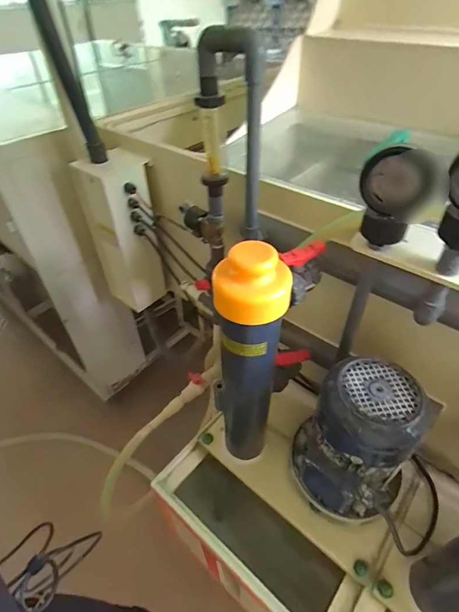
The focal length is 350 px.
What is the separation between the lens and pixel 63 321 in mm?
1202

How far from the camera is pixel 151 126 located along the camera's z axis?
1152mm

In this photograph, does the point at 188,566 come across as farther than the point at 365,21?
Yes

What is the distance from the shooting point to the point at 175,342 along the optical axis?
1802 millimetres

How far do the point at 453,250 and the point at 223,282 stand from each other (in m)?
0.277

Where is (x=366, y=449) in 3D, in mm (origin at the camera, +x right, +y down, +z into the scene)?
(190, 199, 481)

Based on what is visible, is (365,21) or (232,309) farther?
(365,21)

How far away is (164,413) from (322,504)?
0.465 m

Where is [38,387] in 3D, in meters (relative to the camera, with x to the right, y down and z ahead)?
(-1.141, 0.485, 2.073)

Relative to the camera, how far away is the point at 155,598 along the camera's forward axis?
3.201 feet

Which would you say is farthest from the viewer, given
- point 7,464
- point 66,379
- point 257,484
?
point 66,379

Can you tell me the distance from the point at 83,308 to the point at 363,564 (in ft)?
3.396

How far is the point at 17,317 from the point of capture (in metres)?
2.098

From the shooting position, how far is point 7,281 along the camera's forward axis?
2.340m

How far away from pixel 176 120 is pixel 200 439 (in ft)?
3.285

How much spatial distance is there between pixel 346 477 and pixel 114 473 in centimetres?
60.2

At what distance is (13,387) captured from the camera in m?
2.070

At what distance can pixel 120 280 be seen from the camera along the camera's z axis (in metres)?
0.990

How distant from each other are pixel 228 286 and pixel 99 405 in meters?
1.964

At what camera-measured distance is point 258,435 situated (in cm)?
71.1

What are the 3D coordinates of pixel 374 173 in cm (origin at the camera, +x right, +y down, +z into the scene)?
(17.1, -15.6, 40.9)

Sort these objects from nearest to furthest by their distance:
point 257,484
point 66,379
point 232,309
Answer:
point 232,309 → point 257,484 → point 66,379

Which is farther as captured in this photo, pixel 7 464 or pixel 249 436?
pixel 7 464
